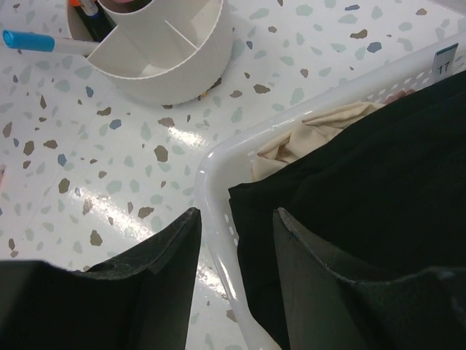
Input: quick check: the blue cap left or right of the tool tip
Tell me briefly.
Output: Left, I think.
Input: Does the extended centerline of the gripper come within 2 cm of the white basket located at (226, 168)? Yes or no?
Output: No.
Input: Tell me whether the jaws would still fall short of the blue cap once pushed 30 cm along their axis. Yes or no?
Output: No.
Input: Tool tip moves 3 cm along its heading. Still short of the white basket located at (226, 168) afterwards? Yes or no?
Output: Yes.
